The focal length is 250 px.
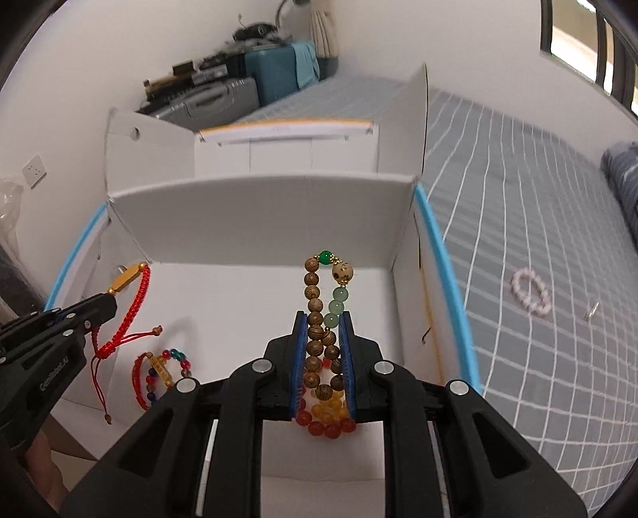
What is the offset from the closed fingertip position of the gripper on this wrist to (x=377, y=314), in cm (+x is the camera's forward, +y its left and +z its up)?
(11.2, -5.1, -2.0)

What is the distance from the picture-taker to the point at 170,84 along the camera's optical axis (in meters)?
0.566

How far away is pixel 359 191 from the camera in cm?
19.9

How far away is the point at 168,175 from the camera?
0.320 meters

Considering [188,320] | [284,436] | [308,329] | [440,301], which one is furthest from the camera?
[188,320]

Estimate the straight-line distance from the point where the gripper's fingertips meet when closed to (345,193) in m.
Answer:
0.118

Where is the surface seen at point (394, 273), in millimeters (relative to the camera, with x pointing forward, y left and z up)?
(261, -75, -15)

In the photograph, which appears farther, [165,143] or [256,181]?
[165,143]

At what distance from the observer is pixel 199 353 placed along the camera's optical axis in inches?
8.35

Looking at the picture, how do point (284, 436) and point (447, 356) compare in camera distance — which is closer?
point (447, 356)

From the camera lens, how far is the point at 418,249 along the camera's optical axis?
181 millimetres

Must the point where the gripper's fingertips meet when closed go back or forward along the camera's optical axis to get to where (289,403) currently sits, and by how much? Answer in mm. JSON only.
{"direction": "back", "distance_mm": 67}

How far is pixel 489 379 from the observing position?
0.185 metres

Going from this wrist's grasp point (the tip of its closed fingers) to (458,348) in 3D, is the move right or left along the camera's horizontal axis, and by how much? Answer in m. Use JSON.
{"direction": "right", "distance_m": 0.067}

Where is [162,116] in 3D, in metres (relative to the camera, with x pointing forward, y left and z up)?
(0.514, 0.485, 0.423)

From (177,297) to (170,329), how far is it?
42 mm

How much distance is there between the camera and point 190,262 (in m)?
0.283

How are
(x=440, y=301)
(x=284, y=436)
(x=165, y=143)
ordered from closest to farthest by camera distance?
(x=440, y=301)
(x=284, y=436)
(x=165, y=143)

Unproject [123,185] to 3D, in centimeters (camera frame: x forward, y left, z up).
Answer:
(21.7, 25.1, 9.2)

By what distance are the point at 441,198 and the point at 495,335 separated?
25.4cm

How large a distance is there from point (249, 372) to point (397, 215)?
187 millimetres

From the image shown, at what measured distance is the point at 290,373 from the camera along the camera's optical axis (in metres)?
0.074

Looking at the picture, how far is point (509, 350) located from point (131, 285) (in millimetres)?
457

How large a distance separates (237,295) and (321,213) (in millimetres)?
130

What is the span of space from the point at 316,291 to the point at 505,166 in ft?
2.241

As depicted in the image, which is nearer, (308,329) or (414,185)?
(308,329)

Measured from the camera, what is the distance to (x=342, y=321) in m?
0.113
